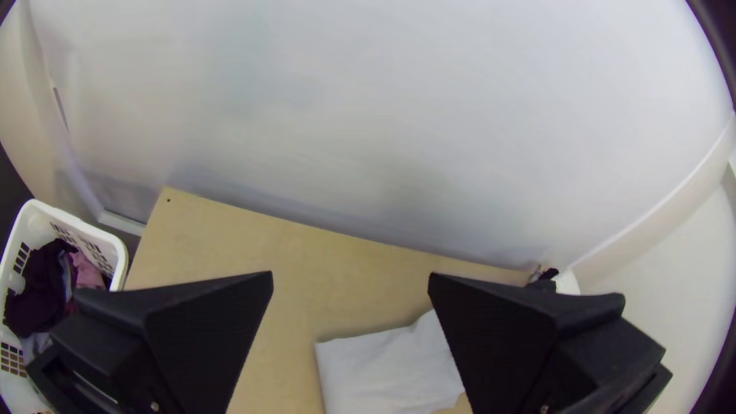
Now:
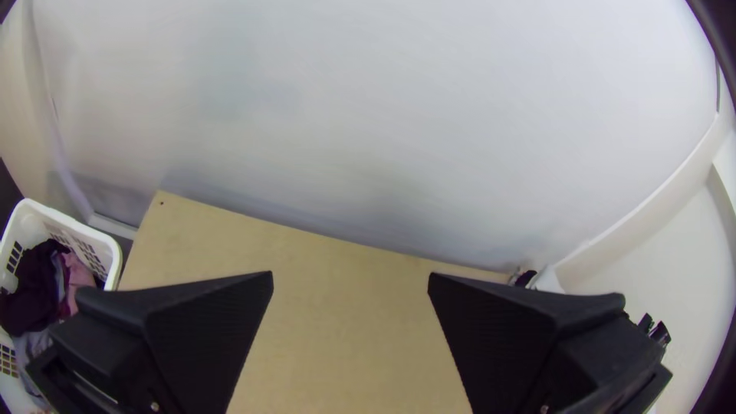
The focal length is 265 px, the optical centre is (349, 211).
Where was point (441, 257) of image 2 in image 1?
[461, 255]
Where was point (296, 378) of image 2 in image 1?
[307, 383]
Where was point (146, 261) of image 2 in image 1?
[153, 260]
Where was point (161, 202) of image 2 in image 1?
[168, 199]
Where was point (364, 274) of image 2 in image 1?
[381, 273]
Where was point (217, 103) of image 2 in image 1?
[224, 95]
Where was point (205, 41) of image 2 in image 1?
[208, 31]
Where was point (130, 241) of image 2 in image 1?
[138, 239]
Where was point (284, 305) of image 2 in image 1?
[295, 307]
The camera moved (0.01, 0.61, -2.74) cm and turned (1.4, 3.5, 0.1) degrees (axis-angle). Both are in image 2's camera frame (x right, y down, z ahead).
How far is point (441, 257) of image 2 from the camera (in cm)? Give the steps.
Same point in image 1: (461, 255)
Lens distortion: too large to triangulate
Depth ~ 81.5 cm
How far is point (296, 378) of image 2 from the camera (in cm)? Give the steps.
Same point in image 1: (307, 383)
Lens distortion: too large to triangulate
Depth ~ 36.9 cm
